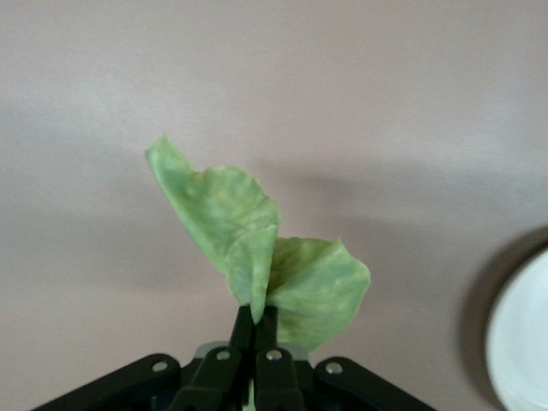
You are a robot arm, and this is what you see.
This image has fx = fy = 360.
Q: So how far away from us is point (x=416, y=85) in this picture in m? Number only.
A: 0.293
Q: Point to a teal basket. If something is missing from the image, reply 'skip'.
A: skip
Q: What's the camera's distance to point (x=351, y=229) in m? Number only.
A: 0.312
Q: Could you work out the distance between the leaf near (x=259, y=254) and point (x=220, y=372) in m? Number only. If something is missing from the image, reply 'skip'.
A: 0.051
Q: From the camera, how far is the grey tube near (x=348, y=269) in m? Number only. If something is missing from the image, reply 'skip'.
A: skip
